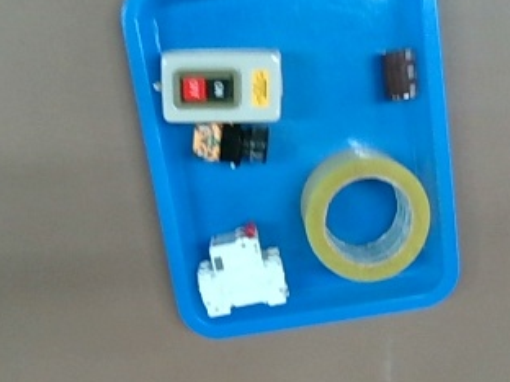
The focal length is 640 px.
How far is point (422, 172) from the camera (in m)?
0.581
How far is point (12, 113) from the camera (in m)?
0.574
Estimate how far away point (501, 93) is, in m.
0.574
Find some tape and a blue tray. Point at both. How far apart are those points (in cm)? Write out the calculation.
Tape: at (376, 260), depth: about 56.8 cm
Blue tray: at (334, 7), depth: about 55.3 cm
Difference across the image: about 22.7 cm
Depth difference = 56.8 - 55.3 = 1.5 cm
Total distance = sqrt(difference across the image^2 + depth difference^2) = sqrt(22.7^2 + 1.5^2) = 22.7 cm
